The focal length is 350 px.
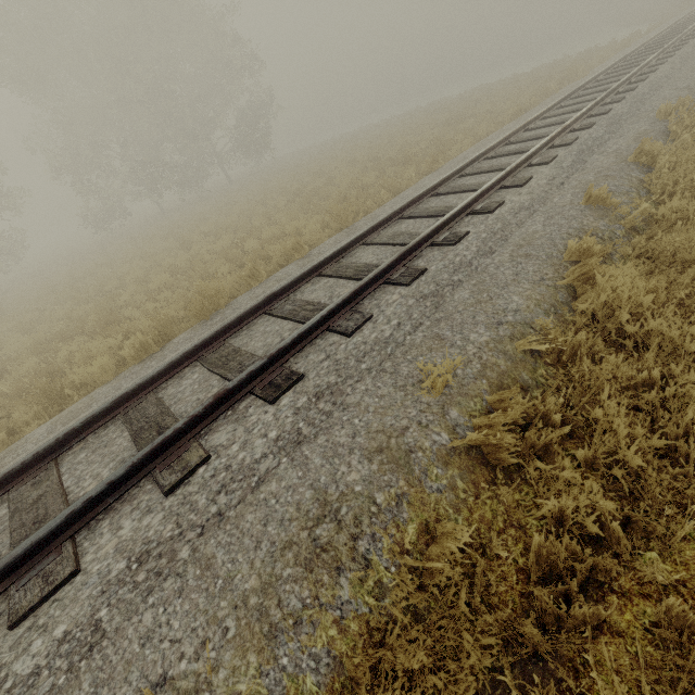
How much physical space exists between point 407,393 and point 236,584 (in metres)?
2.05

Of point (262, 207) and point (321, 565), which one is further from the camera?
point (262, 207)

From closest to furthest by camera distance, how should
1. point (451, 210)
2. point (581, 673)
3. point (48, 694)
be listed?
point (581, 673)
point (48, 694)
point (451, 210)

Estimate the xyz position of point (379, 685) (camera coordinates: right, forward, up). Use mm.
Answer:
(184, 1999, -1946)

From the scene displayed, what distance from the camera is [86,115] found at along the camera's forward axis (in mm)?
27469

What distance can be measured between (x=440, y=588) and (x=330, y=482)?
1049 millimetres

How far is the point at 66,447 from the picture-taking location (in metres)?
4.13

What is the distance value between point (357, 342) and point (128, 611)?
9.96ft

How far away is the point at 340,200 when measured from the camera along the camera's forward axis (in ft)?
37.8

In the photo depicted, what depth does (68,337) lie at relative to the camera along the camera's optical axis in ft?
31.1

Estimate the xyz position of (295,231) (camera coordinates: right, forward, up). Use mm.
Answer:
(-1624, 10938, 3640)

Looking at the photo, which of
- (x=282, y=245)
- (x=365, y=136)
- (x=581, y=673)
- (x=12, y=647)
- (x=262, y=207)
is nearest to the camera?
(x=581, y=673)

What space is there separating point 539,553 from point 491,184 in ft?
20.7

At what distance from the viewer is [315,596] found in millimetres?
2291

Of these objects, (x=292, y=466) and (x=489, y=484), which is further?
(x=292, y=466)

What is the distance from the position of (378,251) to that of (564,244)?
2.84 m

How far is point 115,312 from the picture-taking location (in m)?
9.38

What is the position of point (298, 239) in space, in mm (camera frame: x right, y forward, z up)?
(-1116, 7852, 2441)

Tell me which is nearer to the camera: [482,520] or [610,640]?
[610,640]

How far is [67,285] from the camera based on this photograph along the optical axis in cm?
1523

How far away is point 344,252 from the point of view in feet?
21.3

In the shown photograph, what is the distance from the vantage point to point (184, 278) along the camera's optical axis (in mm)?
10875
